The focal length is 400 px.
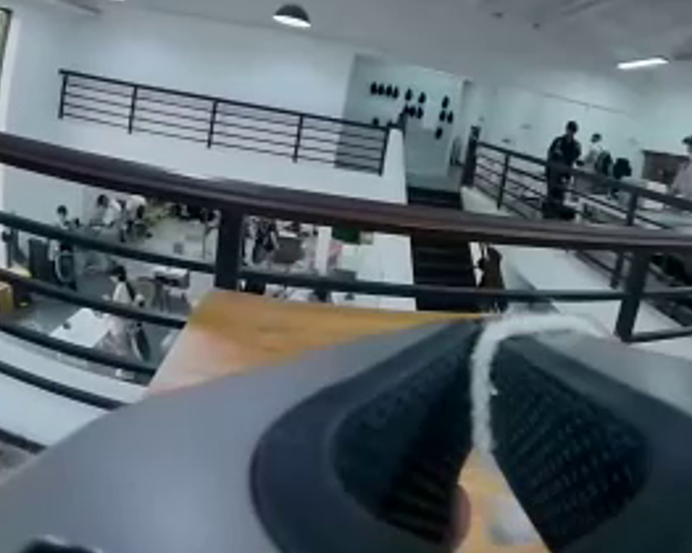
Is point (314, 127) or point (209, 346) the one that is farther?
point (314, 127)

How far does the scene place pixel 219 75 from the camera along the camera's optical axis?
568.5 cm

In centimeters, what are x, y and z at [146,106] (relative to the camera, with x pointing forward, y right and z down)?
(589.3, -326.0, -237.6)

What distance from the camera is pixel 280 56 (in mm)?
5566

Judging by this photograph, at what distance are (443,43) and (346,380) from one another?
6346mm

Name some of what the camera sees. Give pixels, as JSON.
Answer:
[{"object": "white cord", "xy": [482, 362]}]

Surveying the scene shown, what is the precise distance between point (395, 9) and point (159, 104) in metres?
3.965

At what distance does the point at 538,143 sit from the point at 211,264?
19.915 ft

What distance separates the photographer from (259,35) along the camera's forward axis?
17.781 feet

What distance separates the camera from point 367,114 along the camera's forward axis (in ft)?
19.714

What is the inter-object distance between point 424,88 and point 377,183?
6.043 feet

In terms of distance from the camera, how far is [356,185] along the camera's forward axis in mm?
5554

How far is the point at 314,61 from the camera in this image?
5597mm

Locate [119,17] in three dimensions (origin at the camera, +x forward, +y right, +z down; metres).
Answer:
(5.283, -3.826, -3.586)

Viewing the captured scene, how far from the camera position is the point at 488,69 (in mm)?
5326

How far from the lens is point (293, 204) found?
103.3 centimetres

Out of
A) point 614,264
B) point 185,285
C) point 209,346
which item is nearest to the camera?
point 209,346

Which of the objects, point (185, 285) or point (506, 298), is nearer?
point (506, 298)
